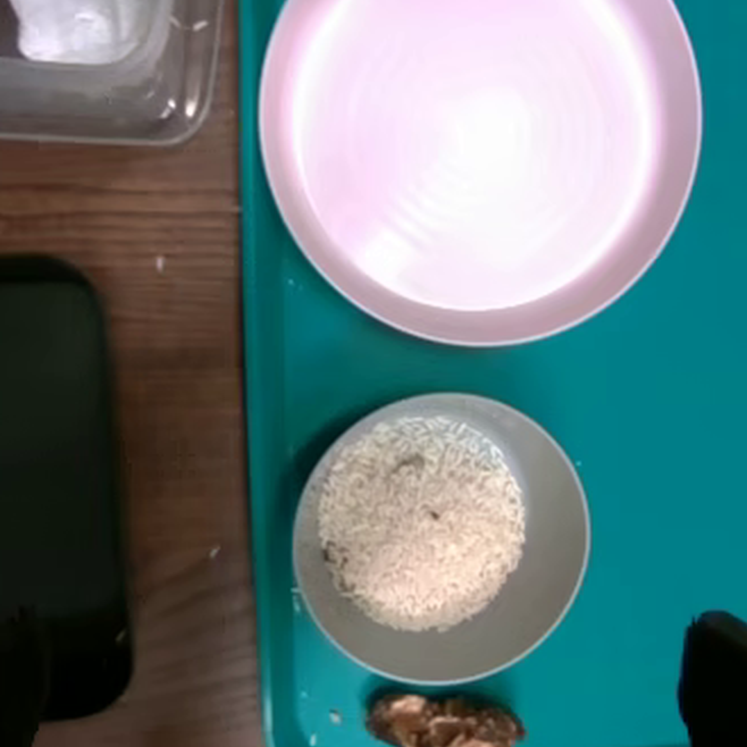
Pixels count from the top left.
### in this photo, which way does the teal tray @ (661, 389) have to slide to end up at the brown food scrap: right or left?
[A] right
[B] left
B

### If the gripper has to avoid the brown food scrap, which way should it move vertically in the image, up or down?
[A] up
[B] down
A

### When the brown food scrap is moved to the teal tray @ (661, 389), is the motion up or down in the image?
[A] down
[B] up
B

